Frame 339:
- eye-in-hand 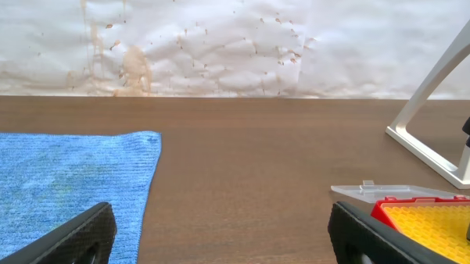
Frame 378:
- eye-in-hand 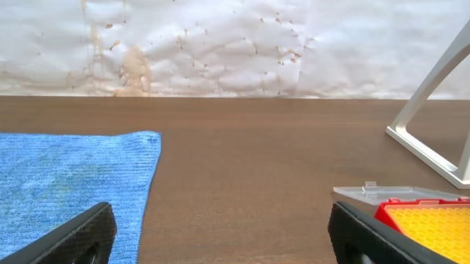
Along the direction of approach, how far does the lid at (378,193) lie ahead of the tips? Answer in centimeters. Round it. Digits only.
22

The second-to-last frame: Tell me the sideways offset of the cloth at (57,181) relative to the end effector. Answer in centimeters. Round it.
left: 23

